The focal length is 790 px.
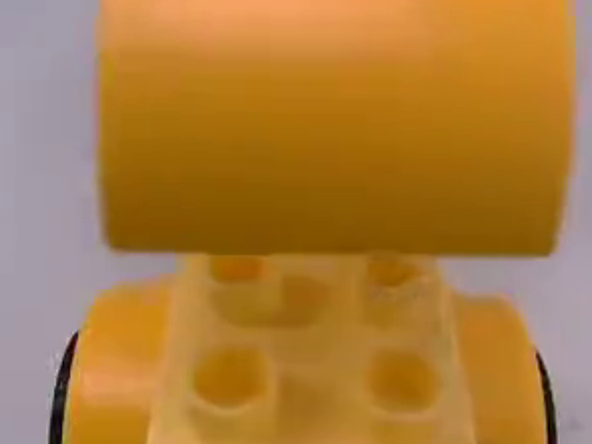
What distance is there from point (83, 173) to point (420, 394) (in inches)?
4.51

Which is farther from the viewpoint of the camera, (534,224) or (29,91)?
(29,91)

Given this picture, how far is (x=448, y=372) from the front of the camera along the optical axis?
0.080 m

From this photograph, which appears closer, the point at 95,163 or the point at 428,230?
the point at 428,230

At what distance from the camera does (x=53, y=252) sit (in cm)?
15.5

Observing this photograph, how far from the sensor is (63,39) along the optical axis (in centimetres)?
21.9

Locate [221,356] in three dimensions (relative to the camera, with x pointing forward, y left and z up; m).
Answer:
(0.079, 0.007, -0.014)

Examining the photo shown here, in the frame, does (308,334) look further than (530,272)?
No

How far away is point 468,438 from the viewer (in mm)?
75

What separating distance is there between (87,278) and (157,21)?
0.103 meters

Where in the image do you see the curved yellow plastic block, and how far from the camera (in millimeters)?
(334, 83), 54 millimeters

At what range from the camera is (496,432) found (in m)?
0.089

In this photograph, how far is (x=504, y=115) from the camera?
0.055m

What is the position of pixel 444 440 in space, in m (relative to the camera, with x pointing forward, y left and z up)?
(0.074, -0.014, -0.021)

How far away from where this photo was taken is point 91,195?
168mm

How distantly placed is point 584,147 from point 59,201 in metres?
0.120

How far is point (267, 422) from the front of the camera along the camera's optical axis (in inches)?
2.89

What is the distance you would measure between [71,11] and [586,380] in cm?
17.6
